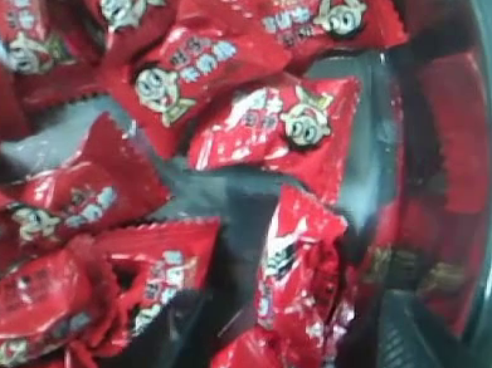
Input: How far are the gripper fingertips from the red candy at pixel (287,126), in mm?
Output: 60 mm.
